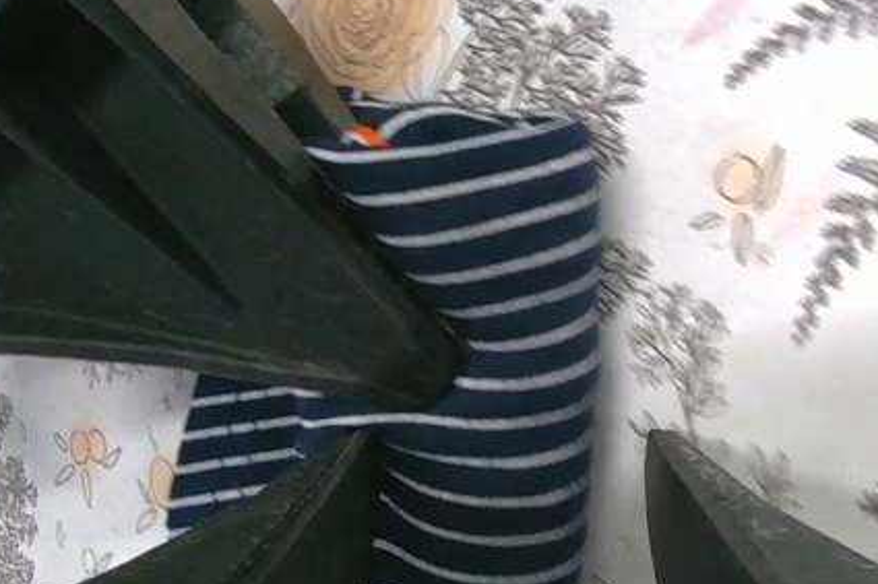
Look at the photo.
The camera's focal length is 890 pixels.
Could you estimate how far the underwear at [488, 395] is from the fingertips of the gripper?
roughly 0.013 metres
